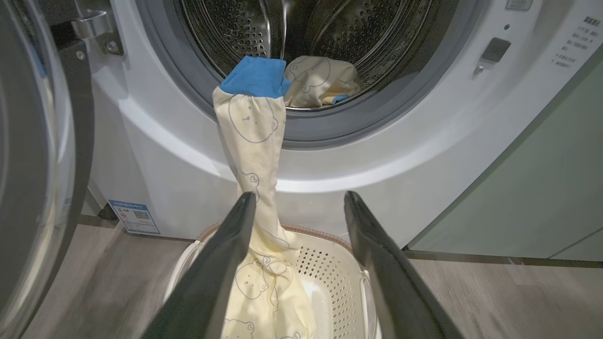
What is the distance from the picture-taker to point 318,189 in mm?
360

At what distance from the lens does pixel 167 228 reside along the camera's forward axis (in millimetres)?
454

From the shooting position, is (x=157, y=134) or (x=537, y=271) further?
(x=537, y=271)

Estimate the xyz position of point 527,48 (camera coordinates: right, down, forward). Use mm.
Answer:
(226, -116, 215)

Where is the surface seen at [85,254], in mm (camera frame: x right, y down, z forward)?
(-450, 189, 465)

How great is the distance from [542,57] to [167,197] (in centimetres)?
51.2

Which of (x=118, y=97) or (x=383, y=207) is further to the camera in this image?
(x=383, y=207)

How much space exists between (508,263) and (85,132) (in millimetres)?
947

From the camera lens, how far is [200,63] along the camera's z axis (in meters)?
0.286

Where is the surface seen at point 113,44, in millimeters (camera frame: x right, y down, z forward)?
(-190, -124, 226)

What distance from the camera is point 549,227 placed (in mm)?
442

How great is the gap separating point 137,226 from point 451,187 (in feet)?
1.899

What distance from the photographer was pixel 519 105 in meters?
0.247

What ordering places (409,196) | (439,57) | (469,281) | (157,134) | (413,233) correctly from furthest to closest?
(469,281), (413,233), (409,196), (157,134), (439,57)

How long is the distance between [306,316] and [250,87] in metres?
0.414

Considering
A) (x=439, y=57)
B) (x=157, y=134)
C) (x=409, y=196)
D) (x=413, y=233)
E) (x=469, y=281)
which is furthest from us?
(x=469, y=281)

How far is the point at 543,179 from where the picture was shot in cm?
33.5

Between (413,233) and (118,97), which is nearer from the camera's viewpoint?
(118,97)

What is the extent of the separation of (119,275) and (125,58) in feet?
1.420

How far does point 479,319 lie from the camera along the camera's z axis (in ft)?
1.630

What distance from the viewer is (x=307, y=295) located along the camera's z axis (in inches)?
18.30

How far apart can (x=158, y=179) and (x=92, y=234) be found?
0.319 metres

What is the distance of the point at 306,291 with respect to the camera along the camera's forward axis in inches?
18.48
